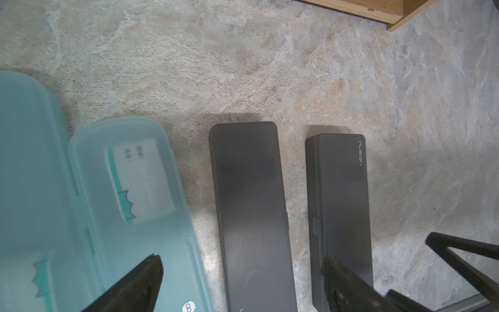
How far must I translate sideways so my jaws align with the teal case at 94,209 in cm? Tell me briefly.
Maybe 11.6cm to the left.
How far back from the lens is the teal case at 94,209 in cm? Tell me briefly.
About 13.6cm.
